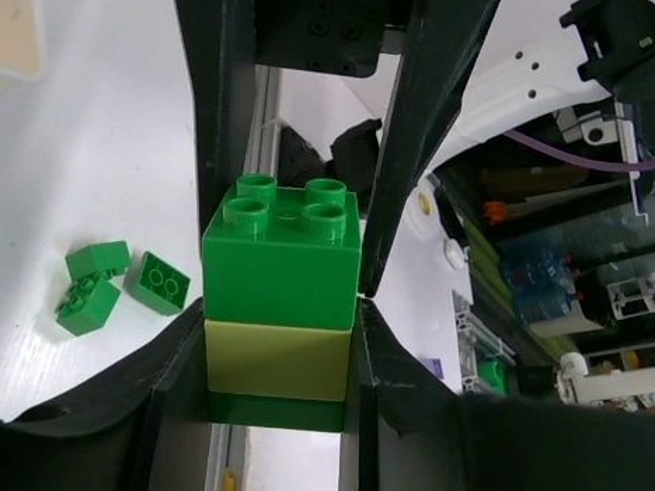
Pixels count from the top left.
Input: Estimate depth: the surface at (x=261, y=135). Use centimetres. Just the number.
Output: 65.6
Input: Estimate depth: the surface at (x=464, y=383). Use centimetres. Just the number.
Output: 92.8
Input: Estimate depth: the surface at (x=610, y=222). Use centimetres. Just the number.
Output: 429.0
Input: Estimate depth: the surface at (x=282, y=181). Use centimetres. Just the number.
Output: 63.3
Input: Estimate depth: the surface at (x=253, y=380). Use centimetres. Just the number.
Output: 12.3
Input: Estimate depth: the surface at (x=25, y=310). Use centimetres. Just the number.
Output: 34.7
